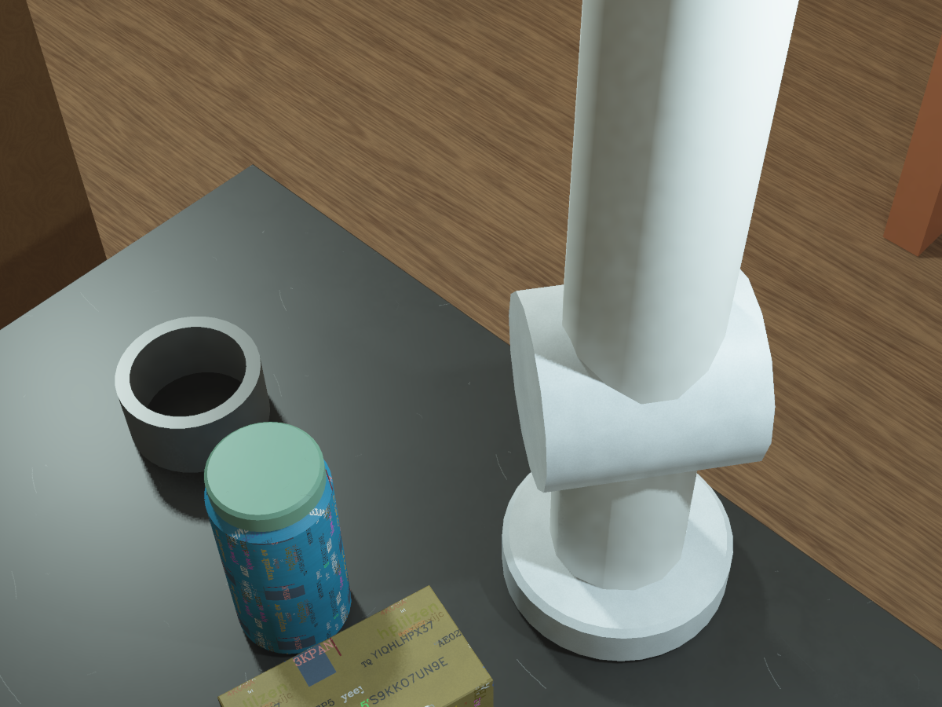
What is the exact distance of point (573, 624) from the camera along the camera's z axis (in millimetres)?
809

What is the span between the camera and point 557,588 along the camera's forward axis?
0.82 metres

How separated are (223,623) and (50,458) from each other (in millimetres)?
179

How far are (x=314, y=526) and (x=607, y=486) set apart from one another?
157mm

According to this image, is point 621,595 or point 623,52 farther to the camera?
point 621,595

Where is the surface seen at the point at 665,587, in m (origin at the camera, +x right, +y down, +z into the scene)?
(0.114, 0.137, 0.821)

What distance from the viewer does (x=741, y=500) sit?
2029 mm

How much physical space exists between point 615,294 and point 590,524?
196 millimetres

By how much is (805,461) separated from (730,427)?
142.9 cm

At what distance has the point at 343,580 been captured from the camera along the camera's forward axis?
81.8 centimetres

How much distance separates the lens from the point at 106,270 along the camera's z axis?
1043mm

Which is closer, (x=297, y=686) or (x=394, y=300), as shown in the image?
(x=297, y=686)

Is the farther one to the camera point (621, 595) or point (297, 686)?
point (621, 595)

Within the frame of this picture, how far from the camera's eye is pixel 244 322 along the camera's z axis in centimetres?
100.7

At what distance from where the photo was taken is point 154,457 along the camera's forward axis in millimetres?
922

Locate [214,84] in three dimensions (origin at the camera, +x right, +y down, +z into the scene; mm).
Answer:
(-484, -508, 2655)

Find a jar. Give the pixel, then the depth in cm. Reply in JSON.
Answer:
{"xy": [278, 536], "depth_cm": 73.8}

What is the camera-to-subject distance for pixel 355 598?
0.86 meters
